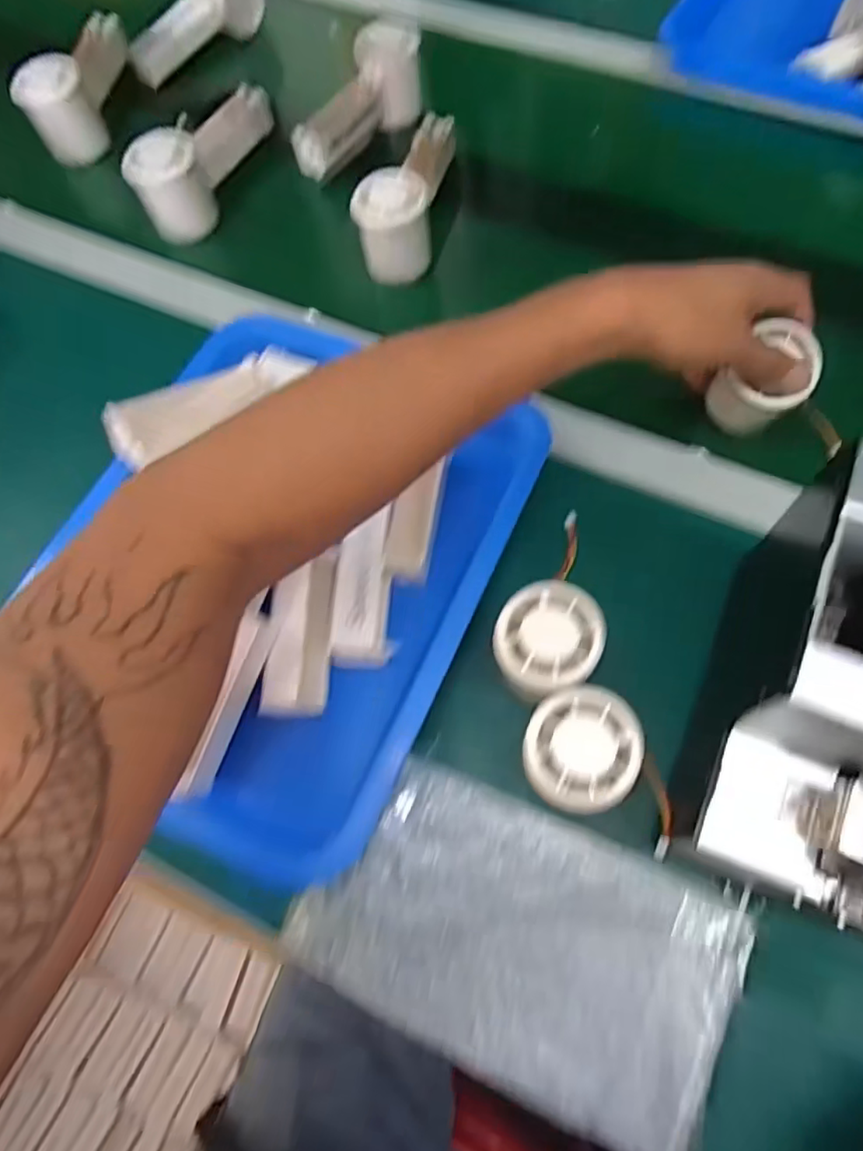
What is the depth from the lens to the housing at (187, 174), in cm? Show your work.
Edges: (127, 185), (269, 96)
Real size parallel to the image plane ≈ 14.6 cm
Apparent size = √((269 − 127)² + (185 − 96)²) = 168 px
Focal length ≈ 620 px
Distance from the camera = focal length × real size ÷ apparent size = 620 × 14.6 ÷ 168 = 53.9 cm
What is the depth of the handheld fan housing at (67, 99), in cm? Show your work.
Edges: (14, 105), (123, 28)
Real size parallel to the image plane ≈ 13.0 cm
Apparent size = √((123 − 14)² + (105 − 28)²) = 133 px
Distance from the camera = focal length × real size ÷ apparent size = 620 × 13.0 ÷ 133 = 60.6 cm
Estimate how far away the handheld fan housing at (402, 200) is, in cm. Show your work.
Edges: (429, 113), (391, 286)
Real size parallel to the image plane ≈ 14.8 cm
Apparent size = √((429 − 391)² + (286 − 113)²) = 177 px
Distance from the camera = focal length × real size ÷ apparent size = 620 × 14.8 ÷ 177 = 51.8 cm
